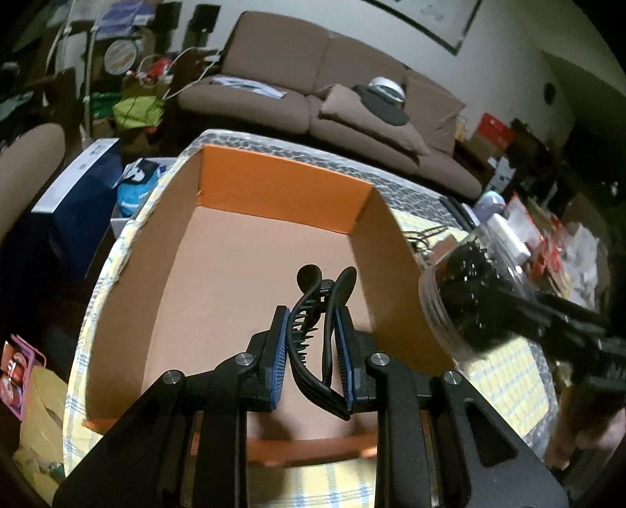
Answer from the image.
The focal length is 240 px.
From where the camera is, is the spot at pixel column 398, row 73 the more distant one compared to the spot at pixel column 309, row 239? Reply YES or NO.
YES
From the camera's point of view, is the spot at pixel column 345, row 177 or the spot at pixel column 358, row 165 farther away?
the spot at pixel column 358, row 165
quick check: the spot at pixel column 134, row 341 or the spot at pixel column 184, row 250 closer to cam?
the spot at pixel column 134, row 341
